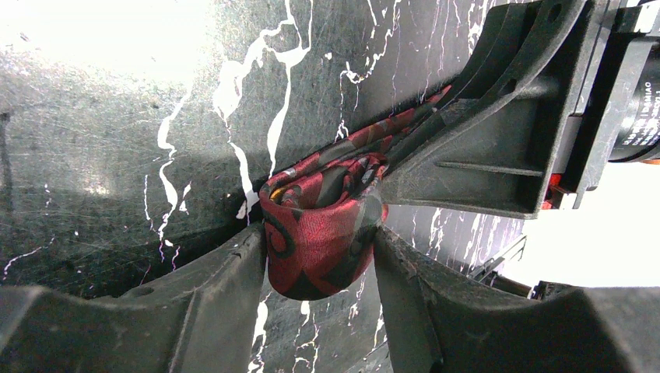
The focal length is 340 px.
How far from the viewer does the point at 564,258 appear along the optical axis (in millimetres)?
707

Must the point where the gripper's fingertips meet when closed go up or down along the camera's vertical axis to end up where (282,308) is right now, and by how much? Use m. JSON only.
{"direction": "down", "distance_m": 0.045}

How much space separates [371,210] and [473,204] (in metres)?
0.063

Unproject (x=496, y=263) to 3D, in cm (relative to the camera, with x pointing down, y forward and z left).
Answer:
(12.7, 57.7, -29.9)

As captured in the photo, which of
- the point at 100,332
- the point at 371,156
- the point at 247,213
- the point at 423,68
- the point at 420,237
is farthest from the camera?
the point at 420,237

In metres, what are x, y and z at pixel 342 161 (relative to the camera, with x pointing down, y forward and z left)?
(-0.015, 0.176, -0.009)

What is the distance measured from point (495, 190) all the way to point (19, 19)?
0.615 feet

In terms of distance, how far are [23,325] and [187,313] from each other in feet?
0.107

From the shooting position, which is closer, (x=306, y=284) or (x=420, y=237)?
(x=306, y=284)

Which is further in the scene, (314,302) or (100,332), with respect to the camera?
(314,302)

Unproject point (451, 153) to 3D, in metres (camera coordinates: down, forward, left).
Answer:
(-0.018, 0.164, -0.062)

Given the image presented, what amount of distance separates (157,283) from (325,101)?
114 mm

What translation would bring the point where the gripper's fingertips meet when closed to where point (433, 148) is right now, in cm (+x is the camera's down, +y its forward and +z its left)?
(-3.7, 1.2, -5.5)

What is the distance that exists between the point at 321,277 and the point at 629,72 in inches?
6.03

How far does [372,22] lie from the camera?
7.02 inches

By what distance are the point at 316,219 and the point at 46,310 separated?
0.090m

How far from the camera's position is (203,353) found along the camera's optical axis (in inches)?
2.88

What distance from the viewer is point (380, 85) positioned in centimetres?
19.8

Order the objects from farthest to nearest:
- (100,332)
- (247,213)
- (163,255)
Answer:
1. (247,213)
2. (163,255)
3. (100,332)

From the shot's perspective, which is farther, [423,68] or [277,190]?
[423,68]

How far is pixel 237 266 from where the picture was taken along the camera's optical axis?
0.331 feet

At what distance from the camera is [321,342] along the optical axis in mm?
213

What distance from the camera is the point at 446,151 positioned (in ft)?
0.536

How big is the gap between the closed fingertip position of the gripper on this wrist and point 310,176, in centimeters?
2.5

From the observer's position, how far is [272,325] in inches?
6.81

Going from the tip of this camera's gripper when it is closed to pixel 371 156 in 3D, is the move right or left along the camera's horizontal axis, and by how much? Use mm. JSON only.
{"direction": "right", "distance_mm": 29}

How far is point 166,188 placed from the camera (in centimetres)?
11.5
